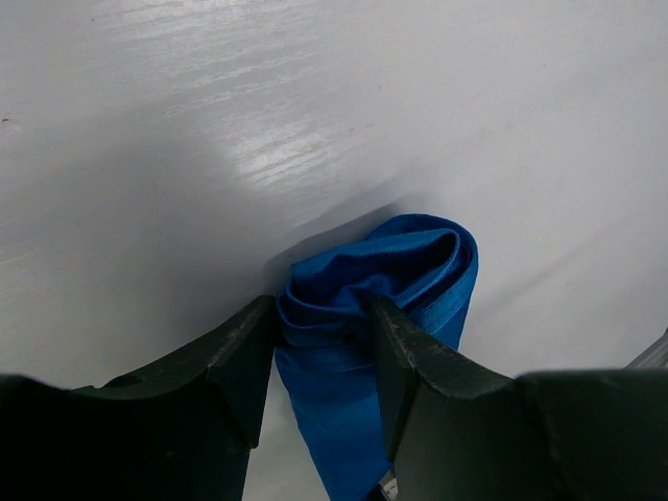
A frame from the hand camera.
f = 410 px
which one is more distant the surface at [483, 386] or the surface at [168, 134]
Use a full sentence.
Of the surface at [483, 386] and the surface at [168, 134], the one sitting further away is the surface at [168, 134].
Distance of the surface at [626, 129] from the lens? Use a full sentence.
From where the picture was taken, the surface at [626, 129] is about 230 mm away.
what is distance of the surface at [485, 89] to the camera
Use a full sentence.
The photo places the surface at [485, 89] at a depth of 157 mm.
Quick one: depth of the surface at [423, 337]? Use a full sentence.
Along the camera's viewing axis, the surface at [423, 337] is 100 mm out.
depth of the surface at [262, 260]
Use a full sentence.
From the look of it, the surface at [262, 260] is 139 mm from the camera.
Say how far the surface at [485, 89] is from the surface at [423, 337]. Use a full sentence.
The real-world distance between the surface at [485, 89] and the surface at [423, 337] is approximately 109 mm.
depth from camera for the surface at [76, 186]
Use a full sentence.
The z-distance from the camera to the surface at [76, 186] is 100 mm.
